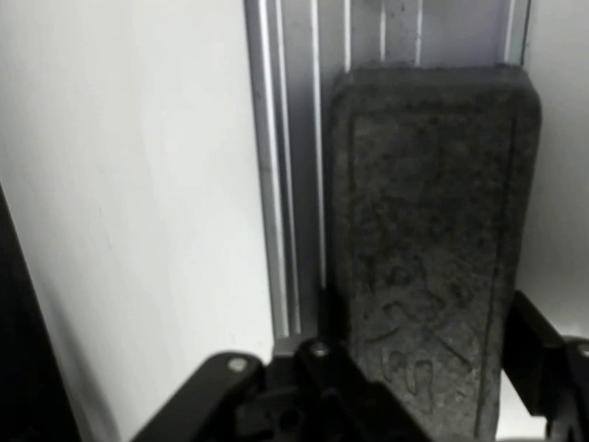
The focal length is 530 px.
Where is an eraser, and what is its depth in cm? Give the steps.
Location: (436, 182)
Edge pixels: (330, 237), (516, 260)
Span in pixels = √((516 - 330)² + (260 - 237)²) = 187 px
Physical span ≈ 4.8 cm
Depth = focal length × physical span / span in pixels = 530 × 4.8 / 187 = 13.6 cm
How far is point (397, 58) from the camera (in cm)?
15.2
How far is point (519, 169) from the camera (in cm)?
12.7
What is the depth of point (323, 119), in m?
0.139
